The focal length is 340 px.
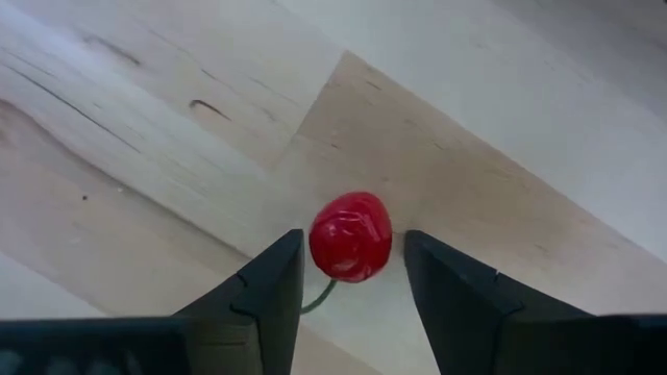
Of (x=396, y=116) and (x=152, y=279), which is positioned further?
(x=152, y=279)

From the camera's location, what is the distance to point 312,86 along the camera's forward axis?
0.334ft

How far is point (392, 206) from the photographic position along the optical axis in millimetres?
109

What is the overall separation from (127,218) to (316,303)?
73 millimetres

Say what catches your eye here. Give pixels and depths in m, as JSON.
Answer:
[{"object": "red cherry", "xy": [350, 239], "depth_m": 0.091}]

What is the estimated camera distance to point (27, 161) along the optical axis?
118 mm

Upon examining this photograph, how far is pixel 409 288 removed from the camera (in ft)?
0.379

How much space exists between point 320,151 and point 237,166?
2.8 centimetres

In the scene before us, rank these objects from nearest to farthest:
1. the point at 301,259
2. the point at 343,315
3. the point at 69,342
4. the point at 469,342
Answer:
1. the point at 69,342
2. the point at 469,342
3. the point at 301,259
4. the point at 343,315

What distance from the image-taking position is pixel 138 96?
4.24 inches

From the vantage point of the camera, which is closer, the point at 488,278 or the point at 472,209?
the point at 488,278

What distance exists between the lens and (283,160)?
108mm

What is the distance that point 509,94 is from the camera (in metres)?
0.097

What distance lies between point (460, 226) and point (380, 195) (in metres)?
0.027

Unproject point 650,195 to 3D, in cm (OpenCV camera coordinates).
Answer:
(9.5, 0.3, 10.0)

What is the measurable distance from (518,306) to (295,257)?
0.049 metres

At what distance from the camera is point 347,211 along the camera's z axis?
3.67 inches

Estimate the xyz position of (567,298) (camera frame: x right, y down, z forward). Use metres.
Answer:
(0.078, 0.037, 0.111)
